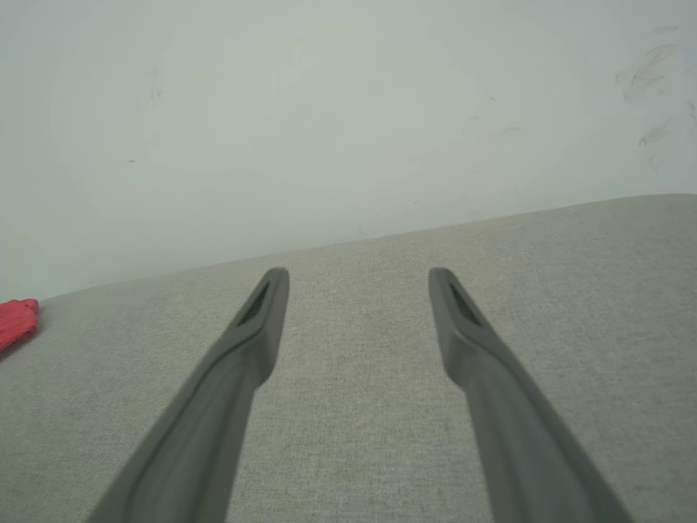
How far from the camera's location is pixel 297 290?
0.389 m

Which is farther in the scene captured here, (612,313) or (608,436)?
(612,313)

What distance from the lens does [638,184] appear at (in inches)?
21.42

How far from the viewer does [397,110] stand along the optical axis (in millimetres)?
542

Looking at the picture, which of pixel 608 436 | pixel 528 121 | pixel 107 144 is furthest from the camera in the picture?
pixel 107 144

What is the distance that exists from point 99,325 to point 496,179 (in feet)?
1.995

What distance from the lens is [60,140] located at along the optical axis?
64.5 centimetres

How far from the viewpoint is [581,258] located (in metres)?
0.321

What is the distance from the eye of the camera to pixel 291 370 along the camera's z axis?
11.22 inches

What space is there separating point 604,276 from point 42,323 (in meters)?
0.698

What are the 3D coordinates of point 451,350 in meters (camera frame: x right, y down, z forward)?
(0.024, 0.021, 0.084)

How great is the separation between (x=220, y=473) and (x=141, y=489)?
0.013 m

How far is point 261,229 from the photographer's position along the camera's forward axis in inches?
26.70

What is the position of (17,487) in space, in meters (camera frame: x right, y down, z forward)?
(-0.251, 0.171, 0.257)

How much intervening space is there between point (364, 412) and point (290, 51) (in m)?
0.513

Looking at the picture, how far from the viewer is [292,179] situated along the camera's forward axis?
2.035 feet

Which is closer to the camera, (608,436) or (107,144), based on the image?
(608,436)

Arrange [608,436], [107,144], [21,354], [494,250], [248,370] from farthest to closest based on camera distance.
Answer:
[107,144]
[21,354]
[494,250]
[608,436]
[248,370]

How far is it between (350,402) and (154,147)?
596 millimetres

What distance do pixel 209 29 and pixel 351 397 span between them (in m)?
0.563

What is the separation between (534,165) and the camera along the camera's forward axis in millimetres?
553

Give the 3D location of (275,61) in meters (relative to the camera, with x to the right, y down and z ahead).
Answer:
(-0.111, -0.304, 0.531)
